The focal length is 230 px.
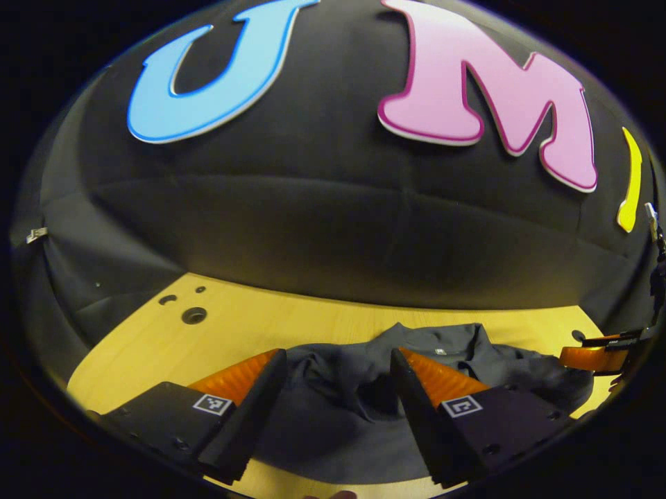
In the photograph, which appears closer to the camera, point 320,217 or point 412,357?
point 412,357

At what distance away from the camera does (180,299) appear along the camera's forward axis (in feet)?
1.259

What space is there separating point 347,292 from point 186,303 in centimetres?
33.1

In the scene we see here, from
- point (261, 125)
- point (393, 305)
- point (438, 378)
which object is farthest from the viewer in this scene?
point (393, 305)

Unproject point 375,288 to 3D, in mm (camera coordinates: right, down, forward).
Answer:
(70, 73, 355)

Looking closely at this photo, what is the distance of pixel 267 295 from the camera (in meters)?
0.415

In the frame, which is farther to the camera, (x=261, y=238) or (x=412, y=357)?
(x=261, y=238)

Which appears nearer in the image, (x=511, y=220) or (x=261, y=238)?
(x=511, y=220)

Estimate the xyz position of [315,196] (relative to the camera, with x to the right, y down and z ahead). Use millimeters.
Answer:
(-22, -73, 262)

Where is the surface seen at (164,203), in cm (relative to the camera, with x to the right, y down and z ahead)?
(-30.2, -9.6, 30.6)

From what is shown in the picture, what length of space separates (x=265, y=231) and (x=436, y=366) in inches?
11.11

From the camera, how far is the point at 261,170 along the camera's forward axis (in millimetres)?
250

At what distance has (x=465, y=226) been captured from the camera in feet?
0.814

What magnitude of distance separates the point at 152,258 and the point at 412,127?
2.009 feet

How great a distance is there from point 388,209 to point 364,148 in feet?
0.287

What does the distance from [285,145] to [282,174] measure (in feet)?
0.139

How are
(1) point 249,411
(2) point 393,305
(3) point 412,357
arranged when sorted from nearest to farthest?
(1) point 249,411 → (3) point 412,357 → (2) point 393,305

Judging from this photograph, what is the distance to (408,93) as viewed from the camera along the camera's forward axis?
0.547 ft

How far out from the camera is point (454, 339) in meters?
0.291

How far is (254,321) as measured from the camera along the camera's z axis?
0.345 metres

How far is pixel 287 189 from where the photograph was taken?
0.262 metres

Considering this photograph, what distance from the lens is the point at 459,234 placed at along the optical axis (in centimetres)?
25.8

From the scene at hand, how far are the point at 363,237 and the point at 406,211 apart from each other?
0.225 ft
